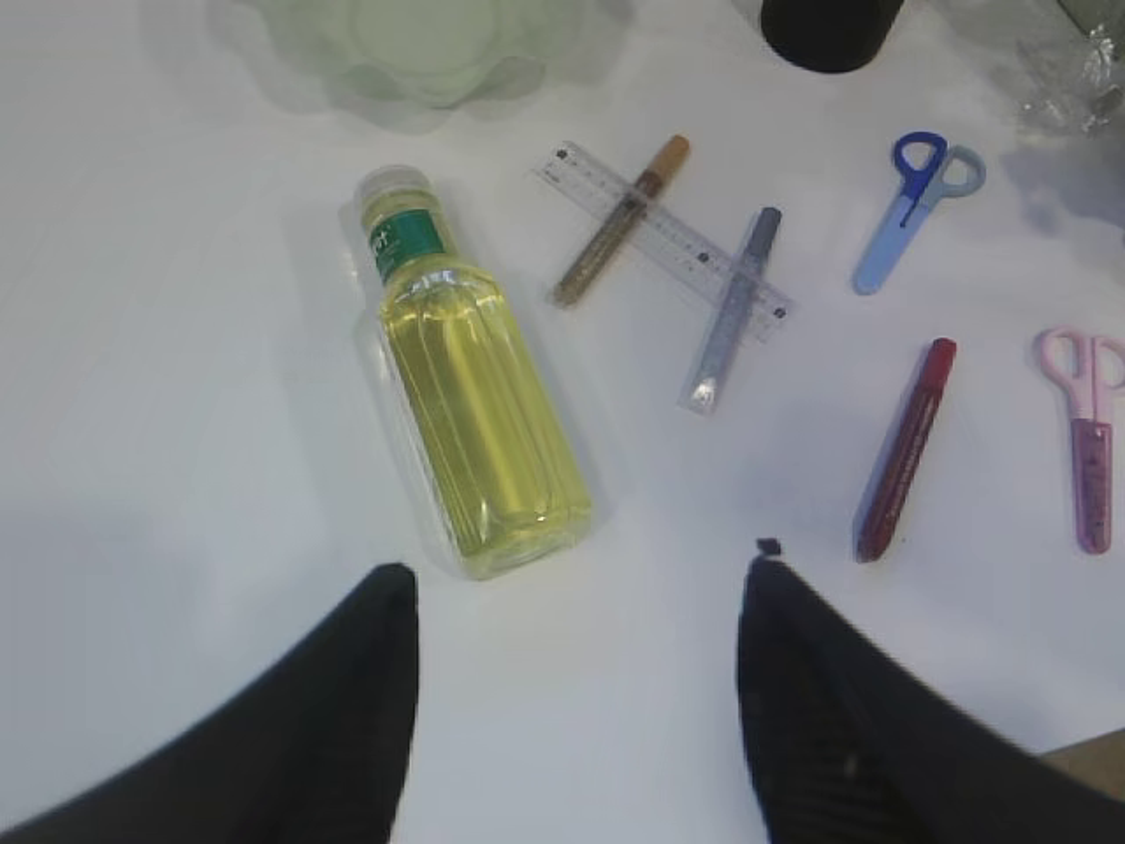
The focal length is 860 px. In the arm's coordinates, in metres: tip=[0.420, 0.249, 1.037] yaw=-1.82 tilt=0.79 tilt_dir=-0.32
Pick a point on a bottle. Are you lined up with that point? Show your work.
Bottle: at (505, 479)
Where the gripper would land if lowered vertically: (523, 731)
Gap right in the picture: about -0.012 m
Gap up in the picture: about 0.094 m
Picture right, in the arm's axes = (cos(yaw), sin(yaw)) = (cos(-1.82), sin(-1.82)) = (-0.247, -0.969)
Picture up, in the arm's axes = (-sin(yaw), cos(yaw)) = (0.969, -0.247)
Move = gap right * picture right + gap up * picture up = -0.012 * (-0.247, -0.969) + 0.094 * (0.969, -0.247) = (0.094, -0.012) m
Target = tip + move = (0.420, 0.249) + (0.094, -0.012) = (0.514, 0.237) m
Distance to move = sqrt(0.094^2 + (-0.012)^2) = 0.095 m
Lined up (within 0.02 m)? 0.095 >= 0.02, so no
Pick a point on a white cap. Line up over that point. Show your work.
White cap: at (396, 176)
Where the gripper would land if lowered vertically: (523, 731)
Gap right in the picture: about -0.070 m
Gap up in the picture: about 0.252 m
Picture right, in the arm's axes = (cos(yaw), sin(yaw)) = (cos(-1.82), sin(-1.82)) = (-0.247, -0.969)
Picture up, in the arm's axes = (-sin(yaw), cos(yaw)) = (0.969, -0.247)
Move = gap right * picture right + gap up * picture up = -0.070 * (-0.247, -0.969) + 0.252 * (0.969, -0.247) = (0.261, 0.006) m
Target = tip + move = (0.420, 0.249) + (0.261, 0.006) = (0.681, 0.255) m
Distance to move = sqrt(0.261^2 + 0.006^2) = 0.261 m
Lined up to begin with (within 0.02 m)? 0.261 >= 0.02, so no
